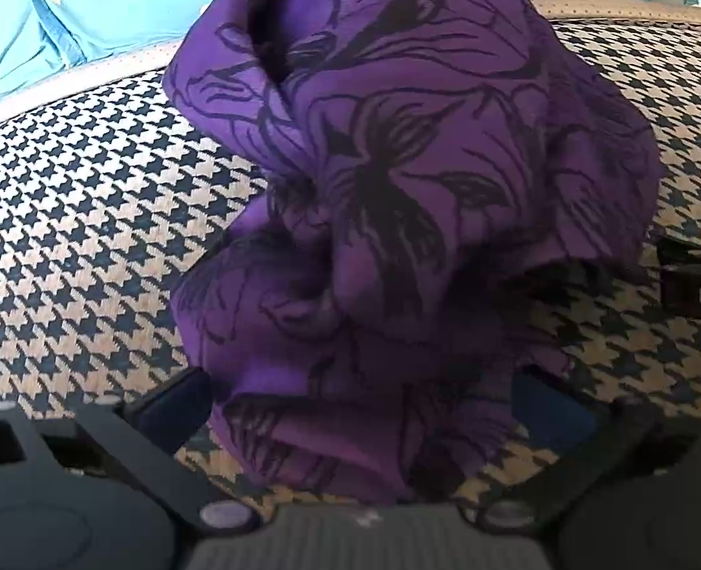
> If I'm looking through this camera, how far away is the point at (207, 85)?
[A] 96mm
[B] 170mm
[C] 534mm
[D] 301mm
B
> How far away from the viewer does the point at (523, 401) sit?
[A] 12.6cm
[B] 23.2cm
A
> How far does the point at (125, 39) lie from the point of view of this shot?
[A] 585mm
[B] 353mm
B
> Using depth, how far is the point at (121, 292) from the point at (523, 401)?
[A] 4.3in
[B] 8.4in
B
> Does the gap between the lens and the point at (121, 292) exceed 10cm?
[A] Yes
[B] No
A
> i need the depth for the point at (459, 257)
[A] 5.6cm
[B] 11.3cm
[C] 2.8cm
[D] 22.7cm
B
